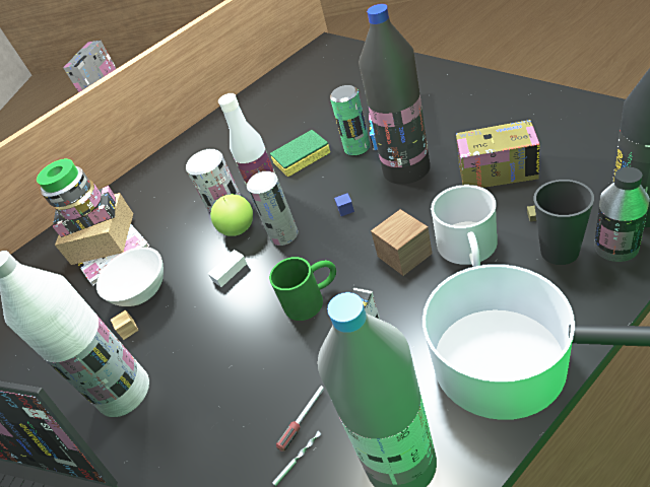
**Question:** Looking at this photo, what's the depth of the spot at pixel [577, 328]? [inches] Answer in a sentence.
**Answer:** Its depth is about 25.8 inches.

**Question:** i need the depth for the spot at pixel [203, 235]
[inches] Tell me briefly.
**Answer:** 42.4 inches, roughly.

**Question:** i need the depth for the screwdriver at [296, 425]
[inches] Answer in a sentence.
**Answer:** The depth is 29.2 inches.

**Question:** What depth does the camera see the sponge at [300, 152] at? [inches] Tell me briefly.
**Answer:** 44.9 inches.

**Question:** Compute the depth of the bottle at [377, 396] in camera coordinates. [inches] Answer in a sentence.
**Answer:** The depth is 19.6 inches.

